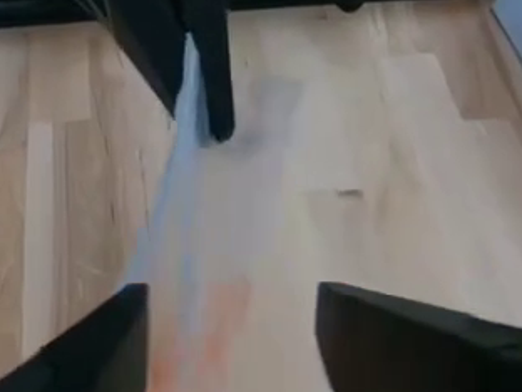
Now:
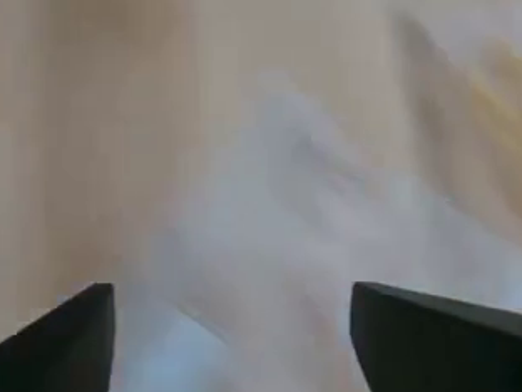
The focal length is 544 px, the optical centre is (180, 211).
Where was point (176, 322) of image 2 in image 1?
out of view
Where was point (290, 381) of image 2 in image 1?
out of view
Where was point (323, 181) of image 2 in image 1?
out of view
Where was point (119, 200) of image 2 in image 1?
out of view
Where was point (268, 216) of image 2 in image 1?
out of view
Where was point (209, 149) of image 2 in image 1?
out of view
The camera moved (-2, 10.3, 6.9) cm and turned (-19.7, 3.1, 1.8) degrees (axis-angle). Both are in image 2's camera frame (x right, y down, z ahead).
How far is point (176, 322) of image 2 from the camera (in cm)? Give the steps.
In image 1: out of view, so can't triangulate
Estimated depth ≈ 22.3 cm
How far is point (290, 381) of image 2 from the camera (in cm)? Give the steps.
In image 1: out of view, so can't triangulate
Estimated depth ≈ 22.2 cm
